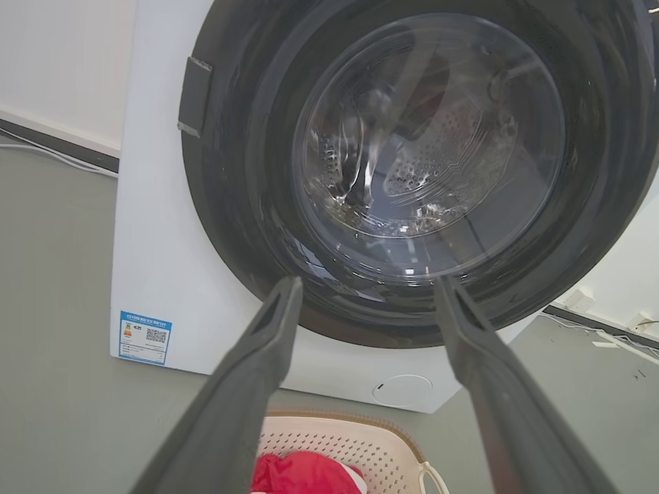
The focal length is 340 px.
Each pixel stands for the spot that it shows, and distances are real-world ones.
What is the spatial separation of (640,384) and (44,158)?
1981 mm

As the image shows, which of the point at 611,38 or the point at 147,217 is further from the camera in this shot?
the point at 147,217

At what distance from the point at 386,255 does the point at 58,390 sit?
1.679 feet

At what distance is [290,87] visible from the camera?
30.7 centimetres

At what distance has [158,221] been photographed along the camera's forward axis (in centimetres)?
40.2

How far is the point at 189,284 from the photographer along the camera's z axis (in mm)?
458

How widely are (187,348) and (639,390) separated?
140.3 centimetres

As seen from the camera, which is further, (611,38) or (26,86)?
(26,86)

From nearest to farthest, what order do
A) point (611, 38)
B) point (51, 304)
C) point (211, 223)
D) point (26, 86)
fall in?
1. point (611, 38)
2. point (211, 223)
3. point (51, 304)
4. point (26, 86)

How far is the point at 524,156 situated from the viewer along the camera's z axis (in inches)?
14.08

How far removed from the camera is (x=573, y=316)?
113.9 centimetres

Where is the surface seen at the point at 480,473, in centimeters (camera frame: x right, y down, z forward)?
(28.8, 43.9, 60.8)

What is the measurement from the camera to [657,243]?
0.938 metres

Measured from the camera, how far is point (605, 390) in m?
0.938

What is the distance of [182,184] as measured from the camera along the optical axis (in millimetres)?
371

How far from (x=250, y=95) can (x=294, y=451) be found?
0.482 m

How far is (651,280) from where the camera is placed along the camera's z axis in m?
1.026

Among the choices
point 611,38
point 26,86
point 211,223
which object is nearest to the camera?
point 611,38

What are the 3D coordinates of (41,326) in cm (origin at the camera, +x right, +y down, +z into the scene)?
(-46.6, 12.9, 58.3)

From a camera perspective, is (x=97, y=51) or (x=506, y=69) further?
(x=97, y=51)

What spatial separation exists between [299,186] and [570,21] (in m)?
0.297

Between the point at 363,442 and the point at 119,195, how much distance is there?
46.7cm

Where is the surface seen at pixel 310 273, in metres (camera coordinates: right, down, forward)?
(-0.023, 0.033, 0.422)
